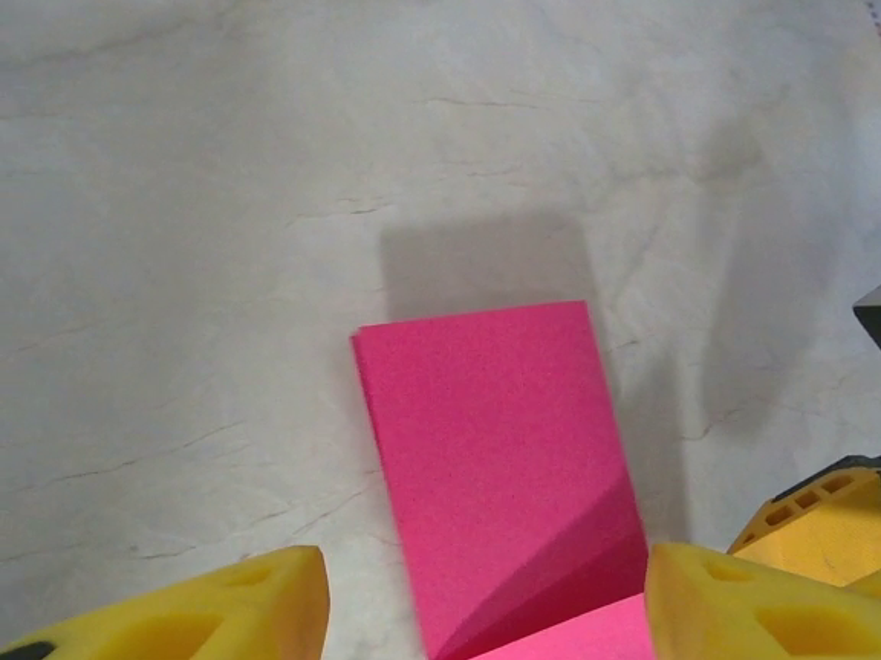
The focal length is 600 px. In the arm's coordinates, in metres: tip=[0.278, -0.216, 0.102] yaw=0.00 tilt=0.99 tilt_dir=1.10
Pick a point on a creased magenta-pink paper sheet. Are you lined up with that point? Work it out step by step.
Creased magenta-pink paper sheet: at (517, 523)
Spot straight below the gripper: (301, 583)
Error right in the picture ~ 0.062 m
Error up in the picture ~ 0.018 m
Picture right, in the arm's axes = (cos(yaw), sin(yaw)) = (cos(0.00), sin(0.00)) = (1.000, 0.000)
Picture up, in the arm's axes = (-sin(yaw), cos(yaw)) = (0.000, 1.000)
Move = error right * picture right + error up * picture up = 0.062 * (1.000, 0.000) + 0.018 * (0.000, 1.000) = (0.062, 0.018) m
New position = tip + move = (0.278, -0.216) + (0.062, 0.018) = (0.340, -0.198) m
Length of the move = sqrt(0.062**2 + 0.018**2) = 0.065 m
Lined up (within 0.02 m)? 0.065 >= 0.02, so no
